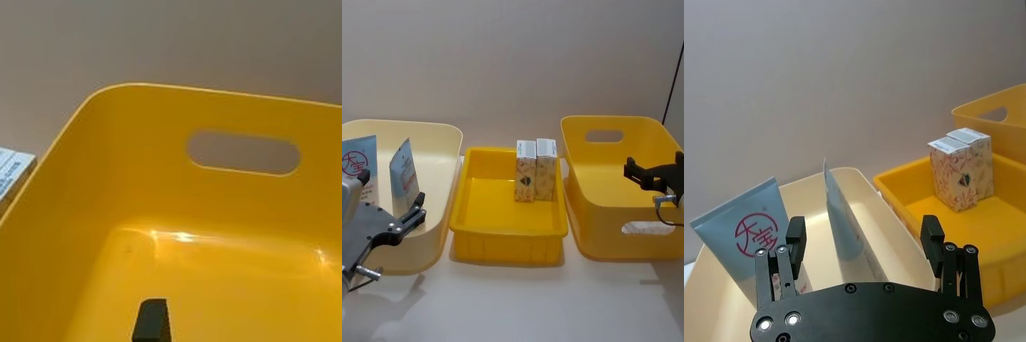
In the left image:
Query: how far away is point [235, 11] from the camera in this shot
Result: 35.0 centimetres
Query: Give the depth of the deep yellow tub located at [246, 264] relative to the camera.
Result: 38.7 centimetres
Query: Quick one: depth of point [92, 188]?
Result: 36.0 centimetres
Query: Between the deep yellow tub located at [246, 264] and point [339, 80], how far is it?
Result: 14.8 centimetres
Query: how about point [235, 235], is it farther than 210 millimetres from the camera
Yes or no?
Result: yes
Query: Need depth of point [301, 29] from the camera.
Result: 34.5 centimetres
